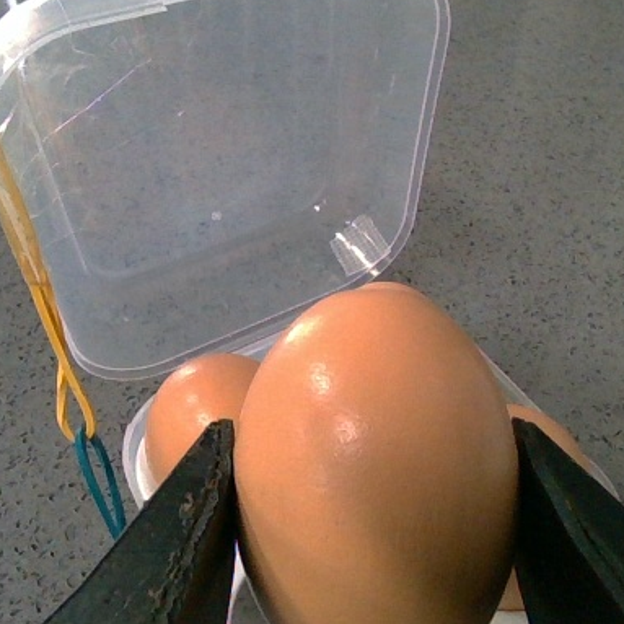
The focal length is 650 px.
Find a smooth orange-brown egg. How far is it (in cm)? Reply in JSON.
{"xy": [202, 393], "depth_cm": 14.8}
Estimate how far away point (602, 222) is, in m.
0.289
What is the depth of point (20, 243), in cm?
12.7
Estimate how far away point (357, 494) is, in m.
0.080
